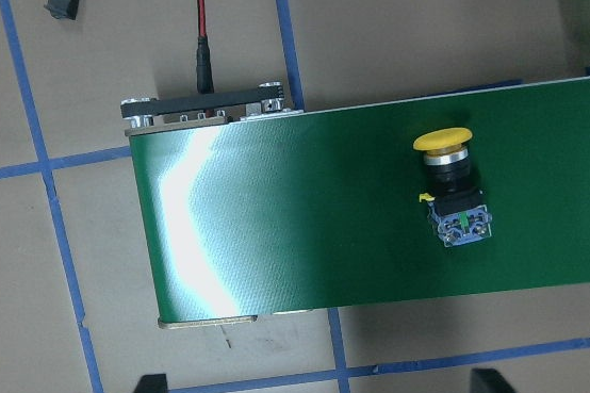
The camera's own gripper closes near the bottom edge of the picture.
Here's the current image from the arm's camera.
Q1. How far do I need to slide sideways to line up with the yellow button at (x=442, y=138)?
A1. right 10.2 cm

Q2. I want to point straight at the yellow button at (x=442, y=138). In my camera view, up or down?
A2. up

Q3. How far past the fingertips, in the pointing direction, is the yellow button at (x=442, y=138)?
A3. 19.8 cm

